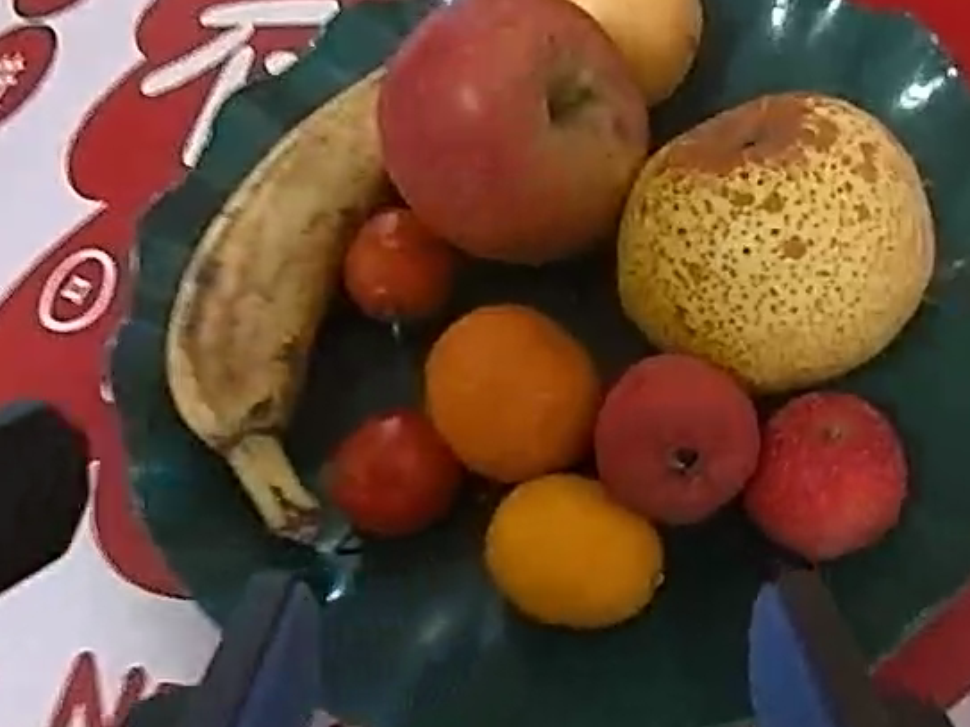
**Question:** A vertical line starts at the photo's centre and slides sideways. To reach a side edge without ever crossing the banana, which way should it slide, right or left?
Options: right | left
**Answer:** right

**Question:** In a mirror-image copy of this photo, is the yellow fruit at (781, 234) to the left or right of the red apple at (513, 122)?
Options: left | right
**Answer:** left

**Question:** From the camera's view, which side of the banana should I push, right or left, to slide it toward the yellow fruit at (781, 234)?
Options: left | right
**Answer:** left

